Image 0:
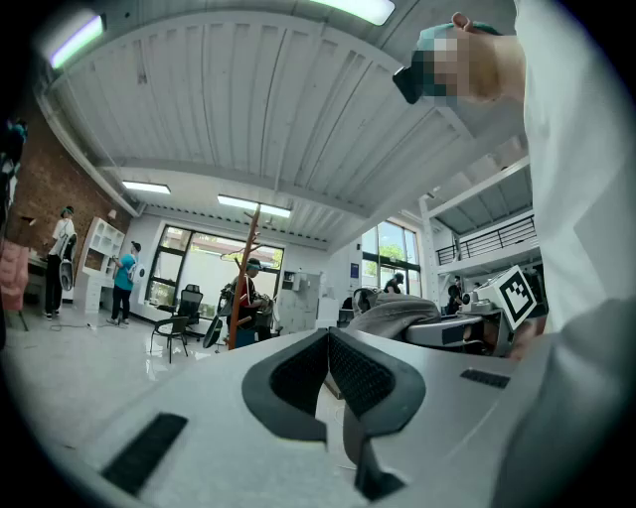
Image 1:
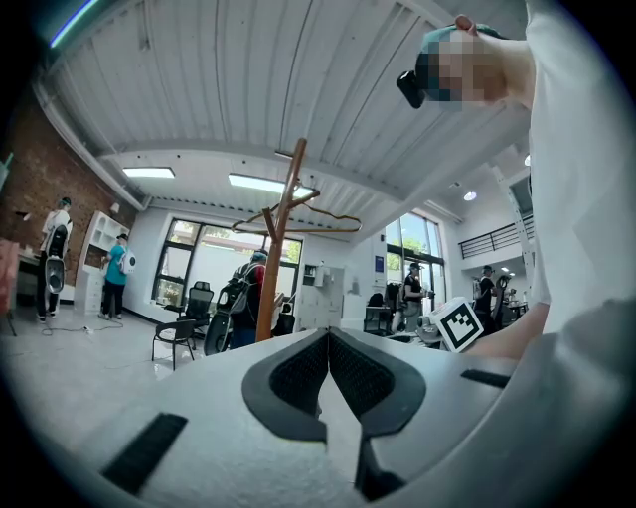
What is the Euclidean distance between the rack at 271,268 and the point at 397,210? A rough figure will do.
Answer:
2.5 m.
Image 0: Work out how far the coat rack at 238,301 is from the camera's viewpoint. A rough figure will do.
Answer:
0.7 m.
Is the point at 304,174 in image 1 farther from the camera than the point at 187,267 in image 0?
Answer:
No.
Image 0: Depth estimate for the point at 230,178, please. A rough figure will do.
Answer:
1.9 m.
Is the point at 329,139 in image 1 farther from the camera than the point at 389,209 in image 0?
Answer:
No.
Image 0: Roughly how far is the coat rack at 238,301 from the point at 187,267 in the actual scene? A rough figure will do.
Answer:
3.9 m.
